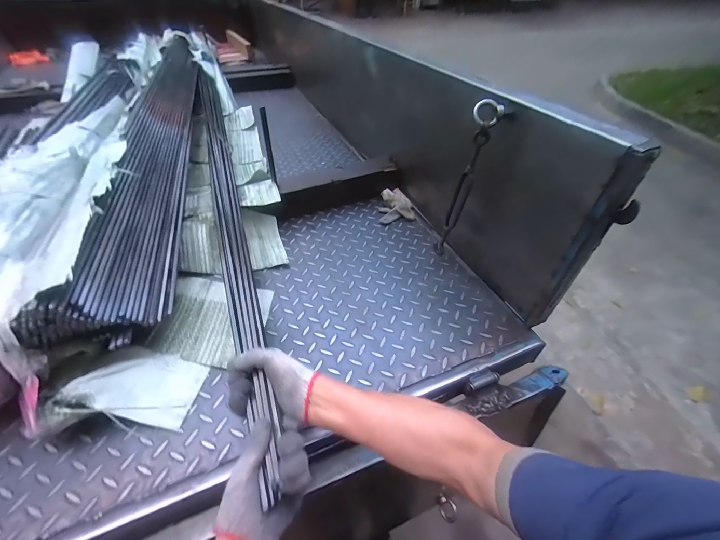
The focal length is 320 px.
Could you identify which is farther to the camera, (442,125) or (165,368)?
(442,125)

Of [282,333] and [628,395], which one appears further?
[628,395]

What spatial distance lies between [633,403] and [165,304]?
8.304ft

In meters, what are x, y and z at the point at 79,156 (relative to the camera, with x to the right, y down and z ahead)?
(-0.728, -0.296, 0.820)

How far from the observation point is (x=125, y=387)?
531 mm

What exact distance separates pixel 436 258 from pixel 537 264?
24.5 cm

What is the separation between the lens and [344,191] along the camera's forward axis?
1.12 metres

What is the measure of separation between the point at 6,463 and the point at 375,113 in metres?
1.17

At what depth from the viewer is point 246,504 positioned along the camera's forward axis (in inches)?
14.16

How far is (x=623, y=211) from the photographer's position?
0.45m

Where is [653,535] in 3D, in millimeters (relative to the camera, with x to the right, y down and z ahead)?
(176, 159, 188)

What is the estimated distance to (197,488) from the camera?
0.46 m

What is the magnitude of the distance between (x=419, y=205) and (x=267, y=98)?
4.447 ft

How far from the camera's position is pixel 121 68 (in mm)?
1375

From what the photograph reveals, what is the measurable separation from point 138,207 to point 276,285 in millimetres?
361

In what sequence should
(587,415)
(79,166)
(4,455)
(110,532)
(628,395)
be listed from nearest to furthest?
(110,532)
(4,455)
(79,166)
(587,415)
(628,395)

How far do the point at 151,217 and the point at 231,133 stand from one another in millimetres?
809

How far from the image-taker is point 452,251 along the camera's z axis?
0.83m

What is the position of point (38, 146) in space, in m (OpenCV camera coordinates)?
(-0.797, -0.305, 0.783)

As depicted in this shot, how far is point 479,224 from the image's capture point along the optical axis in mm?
726

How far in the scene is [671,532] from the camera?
18.3cm

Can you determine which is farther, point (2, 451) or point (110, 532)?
point (2, 451)

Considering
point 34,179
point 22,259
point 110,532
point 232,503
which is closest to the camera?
point 232,503
